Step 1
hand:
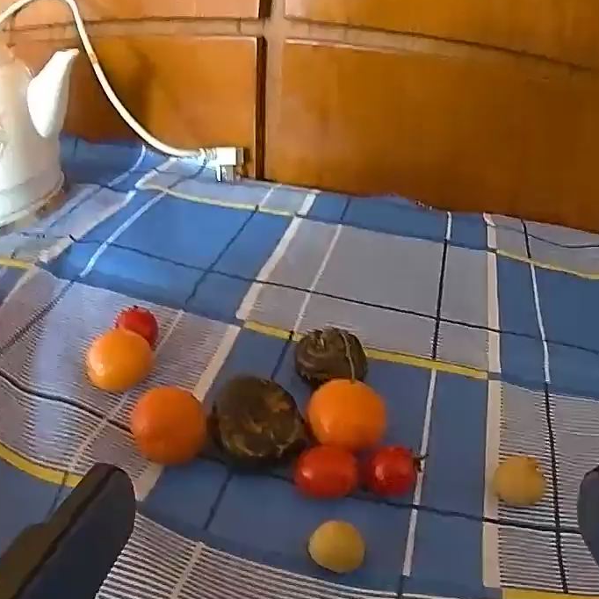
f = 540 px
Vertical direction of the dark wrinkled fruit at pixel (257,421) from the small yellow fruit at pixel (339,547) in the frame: up
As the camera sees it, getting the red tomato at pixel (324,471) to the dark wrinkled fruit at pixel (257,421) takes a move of 3.5 centimetres left, 2.2 centimetres up and 1.3 centimetres forward.
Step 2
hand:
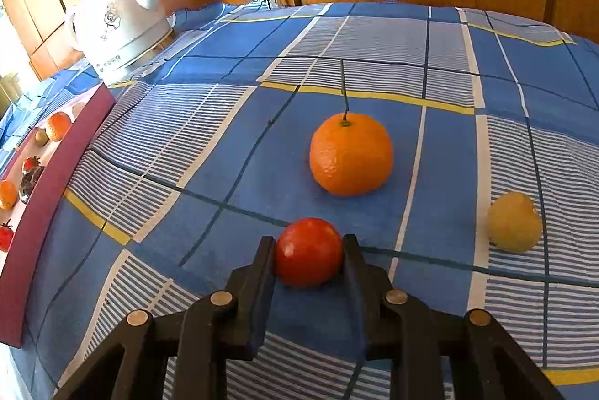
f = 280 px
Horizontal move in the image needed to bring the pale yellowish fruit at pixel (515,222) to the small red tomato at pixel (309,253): left.
